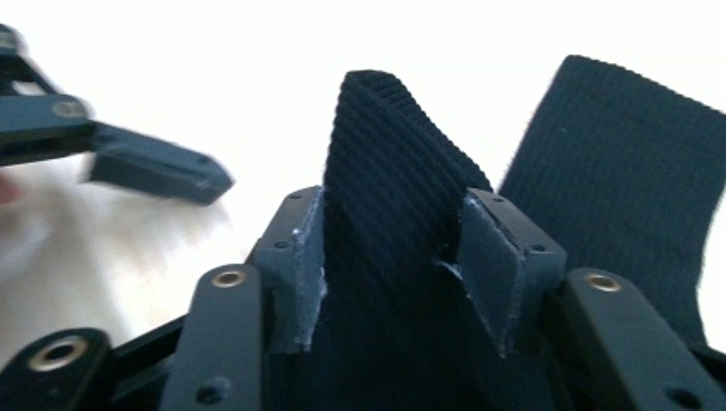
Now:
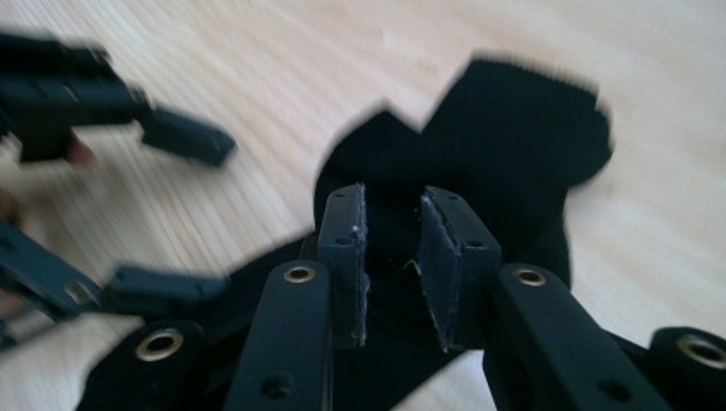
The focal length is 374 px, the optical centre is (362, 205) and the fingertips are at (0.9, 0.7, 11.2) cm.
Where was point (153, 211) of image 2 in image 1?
[110, 263]
